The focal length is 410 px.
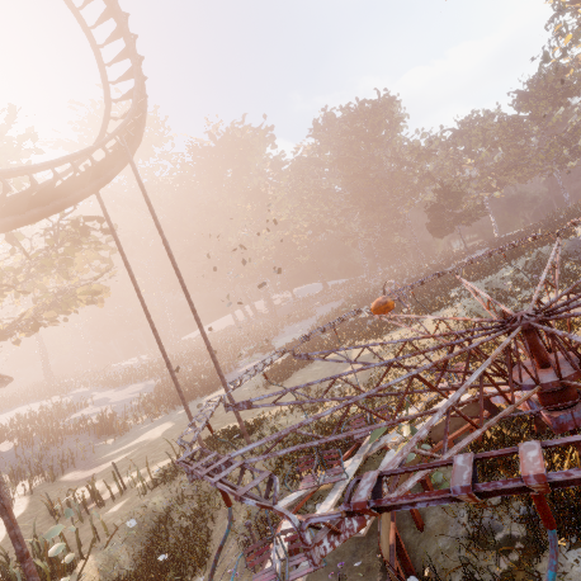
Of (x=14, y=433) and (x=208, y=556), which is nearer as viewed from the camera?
(x=208, y=556)

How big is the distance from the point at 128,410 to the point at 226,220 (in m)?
36.0

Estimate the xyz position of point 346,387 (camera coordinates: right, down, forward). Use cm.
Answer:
(255, 419, 1794)

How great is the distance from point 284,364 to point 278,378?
2.33 meters

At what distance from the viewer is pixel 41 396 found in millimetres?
45905

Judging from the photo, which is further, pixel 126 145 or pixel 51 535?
pixel 126 145

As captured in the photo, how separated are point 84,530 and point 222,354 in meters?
33.6

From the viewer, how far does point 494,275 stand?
2658cm

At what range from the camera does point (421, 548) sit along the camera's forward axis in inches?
307

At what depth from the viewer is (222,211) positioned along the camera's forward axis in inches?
2321

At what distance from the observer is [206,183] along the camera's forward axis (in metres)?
65.8

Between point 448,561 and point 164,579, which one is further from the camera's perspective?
point 164,579

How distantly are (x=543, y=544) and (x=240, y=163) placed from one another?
65.5 metres

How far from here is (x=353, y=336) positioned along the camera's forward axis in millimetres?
25755

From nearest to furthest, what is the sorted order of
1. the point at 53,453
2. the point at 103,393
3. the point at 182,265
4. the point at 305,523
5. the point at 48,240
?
the point at 305,523 < the point at 48,240 < the point at 53,453 < the point at 103,393 < the point at 182,265

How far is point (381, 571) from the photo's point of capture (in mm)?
8103

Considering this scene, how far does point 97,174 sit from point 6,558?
12.2 metres

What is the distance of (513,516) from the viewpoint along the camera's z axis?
23.0 feet

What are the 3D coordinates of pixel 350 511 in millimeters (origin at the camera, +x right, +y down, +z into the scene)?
(321, 1135, 2152)

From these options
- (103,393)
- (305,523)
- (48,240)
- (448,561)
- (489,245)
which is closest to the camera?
(305,523)

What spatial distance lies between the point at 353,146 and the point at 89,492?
179ft

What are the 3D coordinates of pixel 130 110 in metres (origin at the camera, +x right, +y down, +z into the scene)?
(-5.78, -6.59, 14.96)

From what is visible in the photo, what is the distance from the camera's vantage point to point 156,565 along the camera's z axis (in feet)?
37.3
